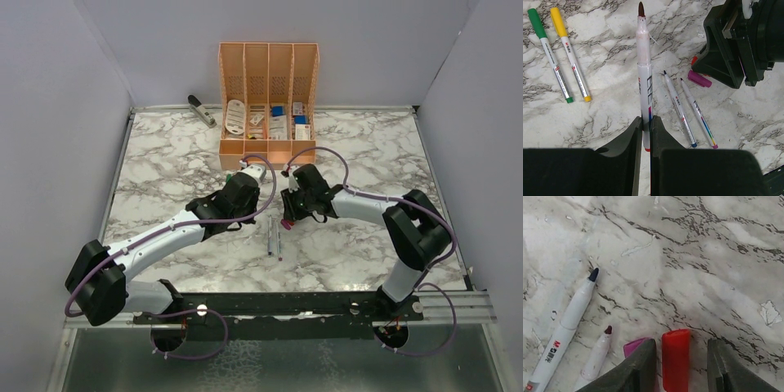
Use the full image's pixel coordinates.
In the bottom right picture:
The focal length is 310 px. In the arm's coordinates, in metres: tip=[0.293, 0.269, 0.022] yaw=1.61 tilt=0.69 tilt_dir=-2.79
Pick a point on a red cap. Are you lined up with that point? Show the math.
Red cap: at (675, 367)
Where the gripper would land if lowered straight down: (681, 344)
Gap right in the image ≈ -0.003 m
Gap up in the image ≈ -0.011 m
Image right, in the arm's axes = (cos(yaw), sin(yaw)) = (cos(1.61), sin(1.61)) = (-0.039, 0.999)
Image up, in the arm's axes = (-sin(yaw), cos(yaw)) = (-0.999, -0.039)
Move = gap right × image right + gap up × image up = -0.003 × (-0.039, 0.999) + (-0.011) × (-0.999, -0.039) = (0.011, -0.003) m
Target = tip + move = (0.293, 0.269) + (0.011, -0.003) = (0.304, 0.266) m
Length of the move = √(0.011² + (-0.003)²) = 0.011 m
Lined up (within 0.02 m)? 0.011 < 0.02, so yes
